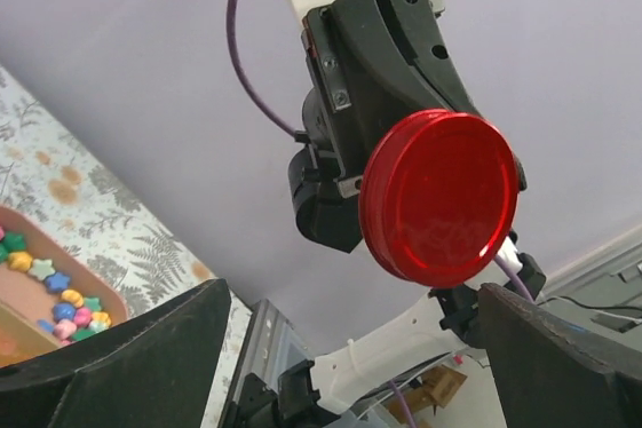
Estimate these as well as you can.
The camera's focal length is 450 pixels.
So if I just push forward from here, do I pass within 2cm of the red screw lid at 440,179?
nope
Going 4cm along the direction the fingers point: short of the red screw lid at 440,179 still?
nope
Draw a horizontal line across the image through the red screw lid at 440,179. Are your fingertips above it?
nope
